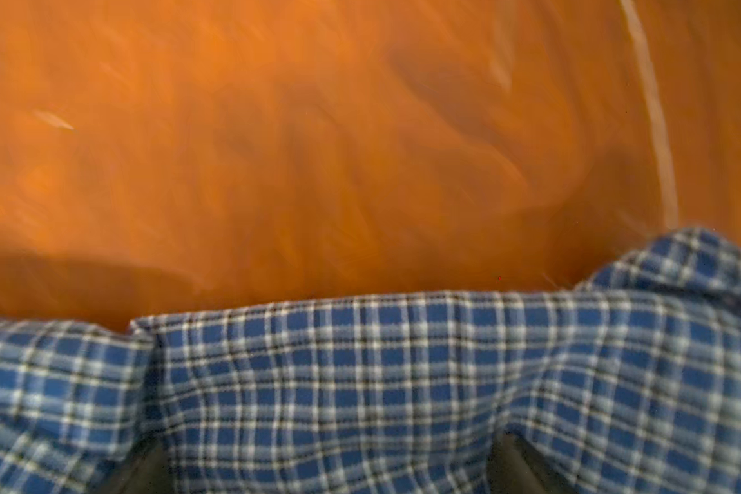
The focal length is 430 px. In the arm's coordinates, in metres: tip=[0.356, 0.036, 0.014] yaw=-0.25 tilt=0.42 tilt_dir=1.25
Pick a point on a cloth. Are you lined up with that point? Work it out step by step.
Cloth: pixel (702, 397)
Spot straight below the gripper: (334, 453)
Gap right in the image ≈ 0.069 m
Gap up in the image ≈ 0.019 m
Image right, in the arm's axes = (cos(yaw), sin(yaw)) = (cos(-0.25), sin(-0.25)) = (0.969, -0.247)
Image up, in the arm's axes = (-sin(yaw), cos(yaw)) = (0.247, 0.969)
Move = gap right × image right + gap up × image up = 0.069 × (0.969, -0.247) + 0.019 × (0.247, 0.969) = (0.072, 0.001) m
Target = tip + move = (0.356, 0.036) + (0.072, 0.001) = (0.428, 0.037) m
Length of the move = √(0.072² + 0.001²) = 0.072 m
Lined up (within 0.02 m)? 0.072 ≥ 0.02, so no
